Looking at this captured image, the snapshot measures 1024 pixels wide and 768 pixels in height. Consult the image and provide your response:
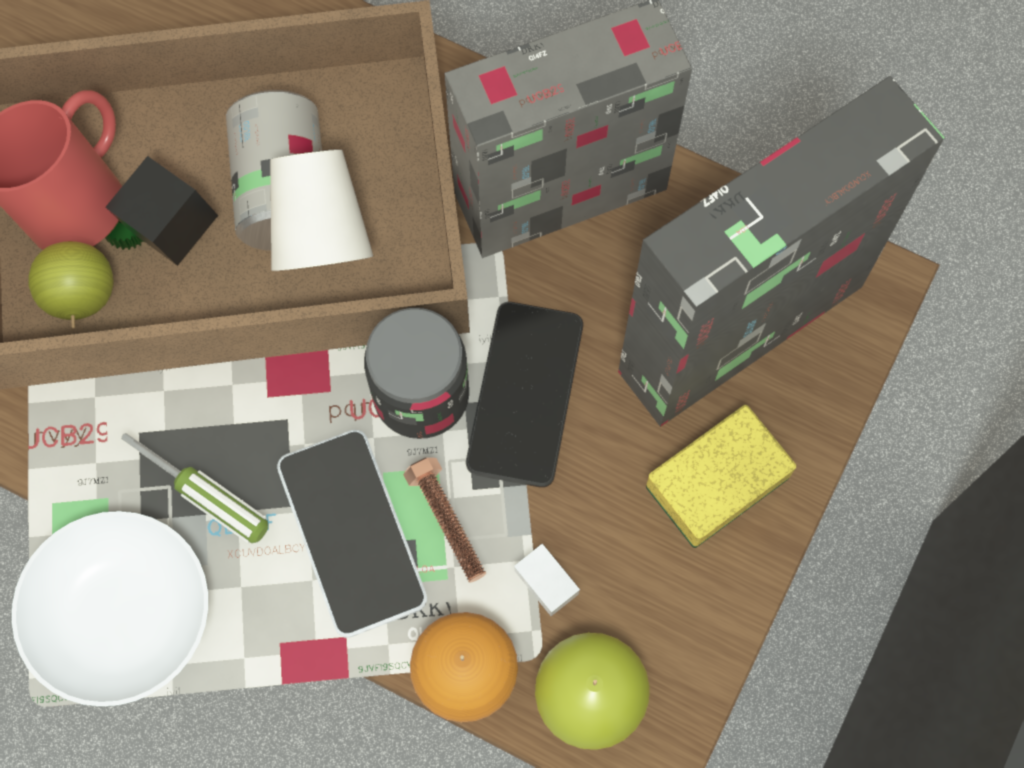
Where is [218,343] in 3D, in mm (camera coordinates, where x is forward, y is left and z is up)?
(1258, 226, 31)

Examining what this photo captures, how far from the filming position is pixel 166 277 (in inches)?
51.92

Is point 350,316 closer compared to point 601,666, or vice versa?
point 601,666

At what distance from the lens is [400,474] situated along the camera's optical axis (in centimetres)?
127.1

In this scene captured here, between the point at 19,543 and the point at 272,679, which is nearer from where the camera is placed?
the point at 272,679

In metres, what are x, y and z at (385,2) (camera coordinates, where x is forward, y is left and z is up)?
(2.128, 0.165, 0.497)

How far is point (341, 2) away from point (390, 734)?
33.19 inches

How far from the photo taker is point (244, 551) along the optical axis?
1.252 meters

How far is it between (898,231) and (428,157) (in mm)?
870

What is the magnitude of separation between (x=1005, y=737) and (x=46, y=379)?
2.492 ft

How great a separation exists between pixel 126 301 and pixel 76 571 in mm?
222

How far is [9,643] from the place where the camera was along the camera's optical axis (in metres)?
1.869

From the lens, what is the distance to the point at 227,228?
133.2 cm

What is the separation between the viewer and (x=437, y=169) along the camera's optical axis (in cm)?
134.8

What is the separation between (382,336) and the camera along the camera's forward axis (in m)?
1.198

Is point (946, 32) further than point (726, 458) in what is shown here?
Yes

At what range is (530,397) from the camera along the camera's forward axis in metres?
1.281
